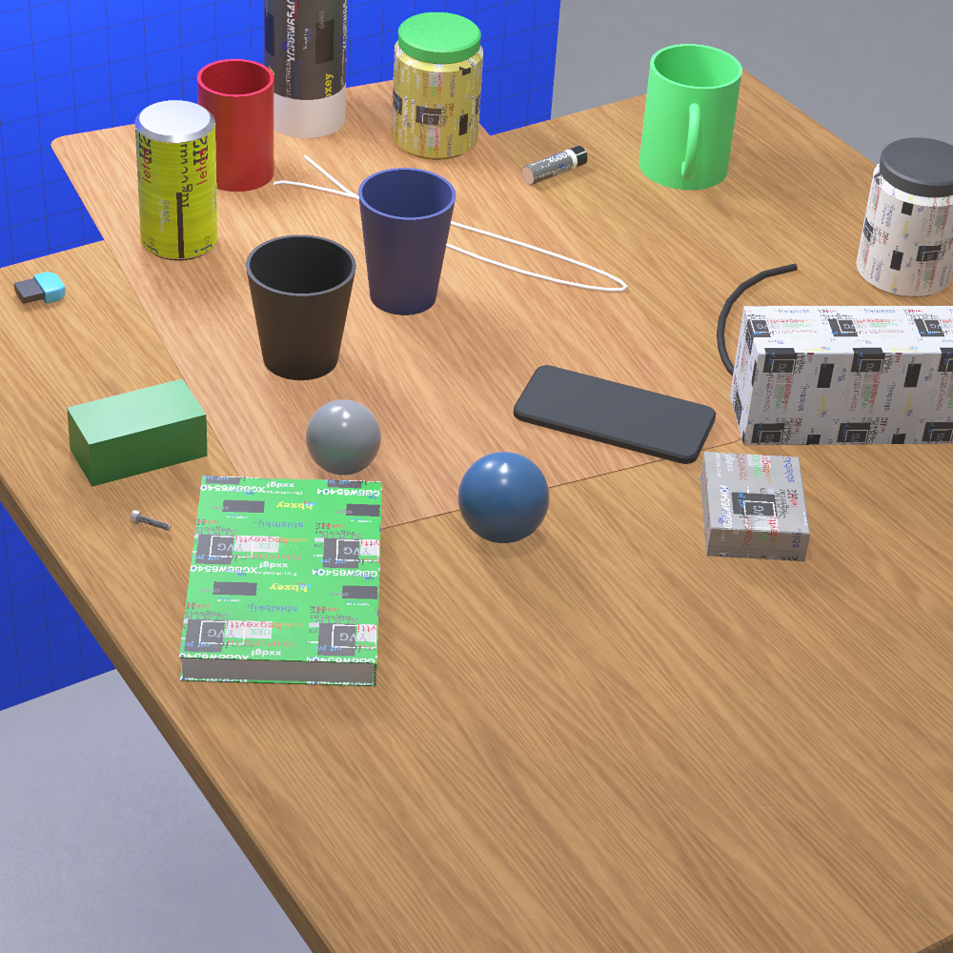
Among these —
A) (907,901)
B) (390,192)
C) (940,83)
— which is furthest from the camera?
(940,83)

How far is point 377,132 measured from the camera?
207.4 cm

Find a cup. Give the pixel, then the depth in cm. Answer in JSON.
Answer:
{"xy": [300, 319], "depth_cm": 171.8}

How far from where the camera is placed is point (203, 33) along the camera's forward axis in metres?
2.253

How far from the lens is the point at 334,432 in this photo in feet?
5.375

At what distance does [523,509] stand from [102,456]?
0.317m

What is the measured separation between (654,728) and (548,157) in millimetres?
708

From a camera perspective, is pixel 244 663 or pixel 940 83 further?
pixel 940 83

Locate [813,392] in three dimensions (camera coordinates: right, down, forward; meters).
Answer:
(0.259, -0.065, 1.704)

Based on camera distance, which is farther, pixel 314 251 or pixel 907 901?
pixel 314 251

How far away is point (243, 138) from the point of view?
1948 millimetres

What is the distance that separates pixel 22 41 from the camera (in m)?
2.146

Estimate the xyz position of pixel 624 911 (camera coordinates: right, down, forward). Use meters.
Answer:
(0.091, 0.267, 1.362)

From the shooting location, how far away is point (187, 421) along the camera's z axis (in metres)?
1.657

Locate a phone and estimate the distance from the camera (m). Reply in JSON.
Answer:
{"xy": [615, 414], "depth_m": 1.741}

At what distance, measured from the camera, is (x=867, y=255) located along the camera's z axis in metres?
1.903

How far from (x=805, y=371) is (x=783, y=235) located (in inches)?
12.37

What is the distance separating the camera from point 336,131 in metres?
2.072

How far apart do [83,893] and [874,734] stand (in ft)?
3.965
